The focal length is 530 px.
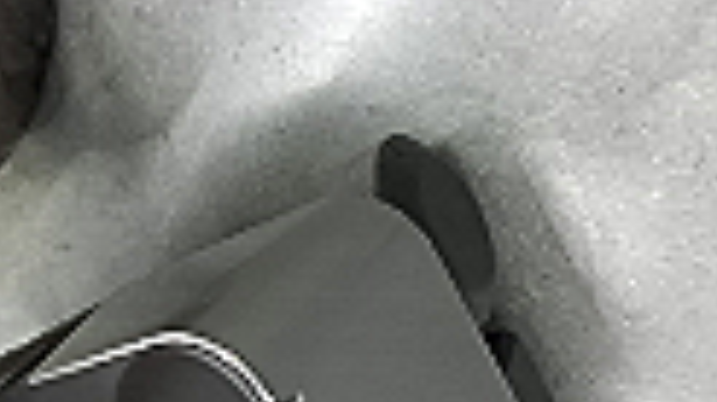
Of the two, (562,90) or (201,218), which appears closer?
(562,90)

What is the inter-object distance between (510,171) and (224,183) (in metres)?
0.281

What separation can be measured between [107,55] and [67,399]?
0.411 metres

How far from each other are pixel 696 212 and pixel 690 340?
0.095m

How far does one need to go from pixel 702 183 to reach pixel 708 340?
11.3 cm

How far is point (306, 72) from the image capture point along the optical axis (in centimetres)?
45.1

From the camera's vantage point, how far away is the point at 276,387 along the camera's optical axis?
0.599 feet

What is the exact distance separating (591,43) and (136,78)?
1.416ft

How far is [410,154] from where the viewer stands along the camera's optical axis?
0.346 meters

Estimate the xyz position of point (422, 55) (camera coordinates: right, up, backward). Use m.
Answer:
(0.050, 0.113, -0.399)

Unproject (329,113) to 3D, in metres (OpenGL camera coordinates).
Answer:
(-0.024, 0.075, -0.451)

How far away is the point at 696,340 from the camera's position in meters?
0.358

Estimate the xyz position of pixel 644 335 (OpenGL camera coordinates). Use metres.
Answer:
(0.209, -0.098, -0.374)

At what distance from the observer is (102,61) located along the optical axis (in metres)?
0.561

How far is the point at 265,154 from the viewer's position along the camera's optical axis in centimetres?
49.5

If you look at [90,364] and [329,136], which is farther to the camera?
[329,136]

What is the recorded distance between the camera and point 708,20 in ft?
1.007

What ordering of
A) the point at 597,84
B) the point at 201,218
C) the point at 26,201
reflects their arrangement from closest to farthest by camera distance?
the point at 597,84 → the point at 201,218 → the point at 26,201

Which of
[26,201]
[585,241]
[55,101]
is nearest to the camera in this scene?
[585,241]

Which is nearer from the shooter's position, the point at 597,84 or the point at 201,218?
the point at 597,84

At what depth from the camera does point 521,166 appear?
1.261ft

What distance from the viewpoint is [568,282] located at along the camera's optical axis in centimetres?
39.0

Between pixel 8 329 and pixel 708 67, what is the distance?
35.61 inches
